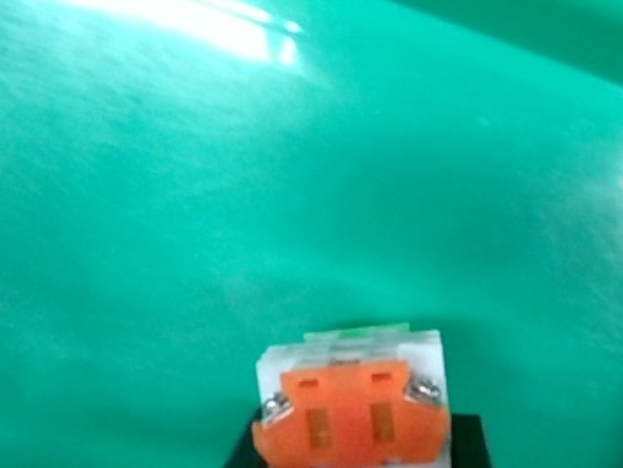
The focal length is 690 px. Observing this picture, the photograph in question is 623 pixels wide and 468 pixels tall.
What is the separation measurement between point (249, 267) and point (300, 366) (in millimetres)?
46

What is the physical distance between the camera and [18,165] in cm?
17.6

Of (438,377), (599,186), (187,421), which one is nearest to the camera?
(438,377)

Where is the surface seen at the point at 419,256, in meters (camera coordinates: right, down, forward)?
(0.027, 0.006, 0.169)

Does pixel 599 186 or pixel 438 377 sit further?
pixel 599 186

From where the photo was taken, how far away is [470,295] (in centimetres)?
17.0

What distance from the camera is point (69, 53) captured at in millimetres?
169

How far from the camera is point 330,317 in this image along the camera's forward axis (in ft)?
0.573

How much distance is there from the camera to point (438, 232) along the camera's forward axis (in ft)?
0.550

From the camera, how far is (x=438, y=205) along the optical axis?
0.166 meters

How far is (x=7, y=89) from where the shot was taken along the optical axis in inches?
6.79

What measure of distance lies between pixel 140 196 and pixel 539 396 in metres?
0.113

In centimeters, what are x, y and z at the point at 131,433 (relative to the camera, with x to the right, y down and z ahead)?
(-4.6, 5.2, 18.6)

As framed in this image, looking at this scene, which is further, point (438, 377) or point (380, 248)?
point (380, 248)

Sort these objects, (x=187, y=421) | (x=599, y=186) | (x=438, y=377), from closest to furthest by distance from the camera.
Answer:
(x=438, y=377)
(x=599, y=186)
(x=187, y=421)

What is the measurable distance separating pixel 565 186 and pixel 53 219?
0.126 metres

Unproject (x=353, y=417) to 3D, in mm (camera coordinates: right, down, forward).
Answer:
(8, 34, 127)

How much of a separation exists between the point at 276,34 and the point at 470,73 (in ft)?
0.154

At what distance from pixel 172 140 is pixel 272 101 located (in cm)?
2.6

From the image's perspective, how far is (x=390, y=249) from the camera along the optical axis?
17.0 centimetres

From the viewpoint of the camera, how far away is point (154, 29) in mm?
166

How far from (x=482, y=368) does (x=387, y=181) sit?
5.4 centimetres

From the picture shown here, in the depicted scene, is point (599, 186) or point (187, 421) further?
point (187, 421)
